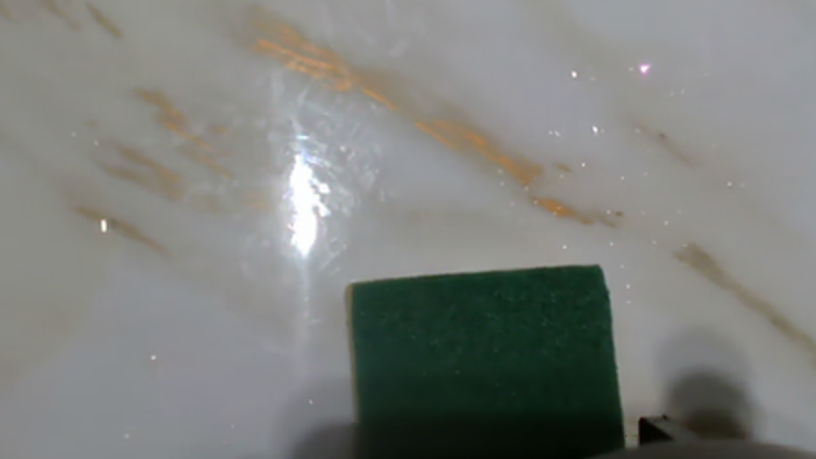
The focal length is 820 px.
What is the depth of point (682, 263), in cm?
25.5
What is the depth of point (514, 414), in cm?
21.9
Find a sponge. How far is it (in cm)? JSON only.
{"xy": [485, 356], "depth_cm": 22.0}
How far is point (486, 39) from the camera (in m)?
0.26
